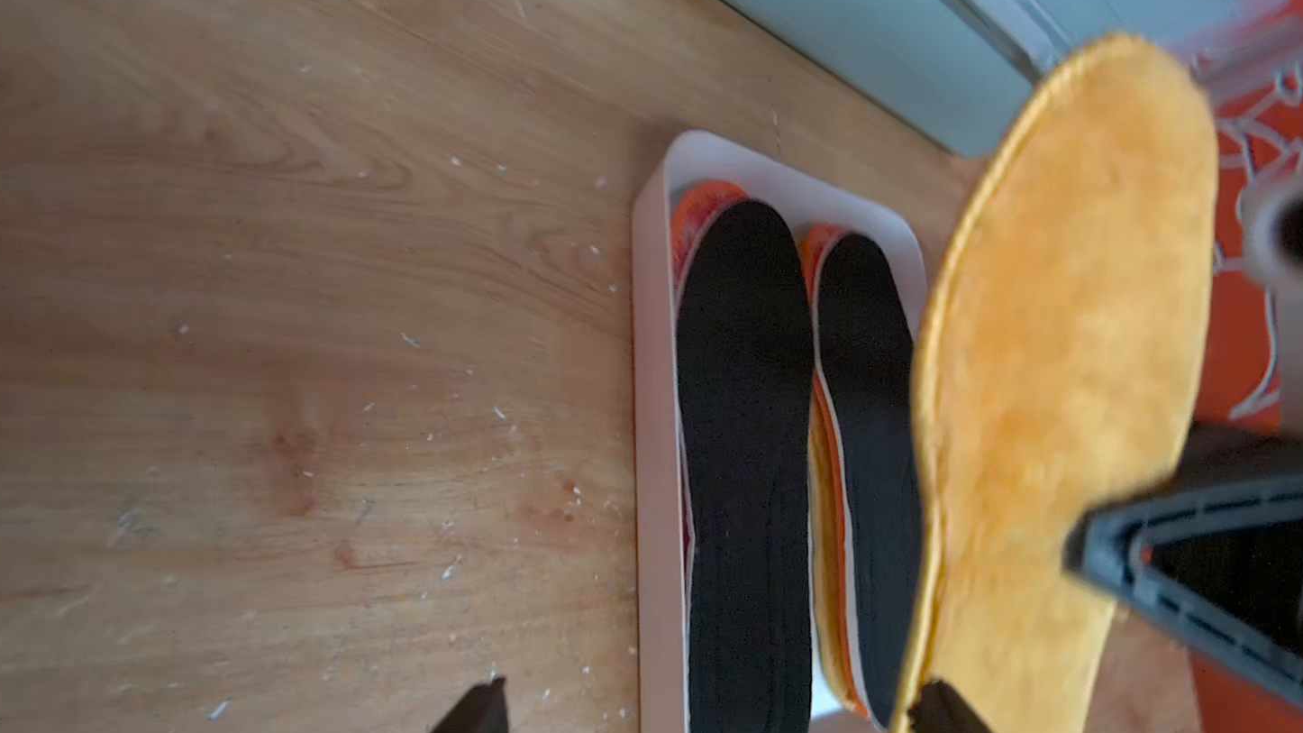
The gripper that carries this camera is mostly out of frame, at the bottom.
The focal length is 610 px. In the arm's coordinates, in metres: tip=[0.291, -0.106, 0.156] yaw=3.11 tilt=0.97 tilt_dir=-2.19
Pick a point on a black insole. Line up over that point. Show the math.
Black insole: at (744, 334)
Where the gripper would land: (437, 632)
Offset right in the picture ≈ 0.107 m
Offset up in the picture ≈ 0.111 m
Picture right, in the arm's axes = (cos(yaw), sin(yaw)) = (cos(3.11), sin(3.11)) = (-1.000, 0.032)
Picture up, in the arm's axes = (-sin(yaw), cos(yaw)) = (-0.032, -1.000)
Move = offset right * picture right + offset up * picture up = 0.107 * (-1.000, 0.032) + 0.111 * (-0.032, -1.000) = (-0.111, -0.108) m
Target = tip + move = (0.291, -0.106) + (-0.111, -0.108) = (0.180, -0.214) m
Length of the move = sqrt((-0.111)^2 + (-0.108)^2) = 0.155 m
Lined up to begin with (within 0.02 m)? 0.155 >= 0.02, so no
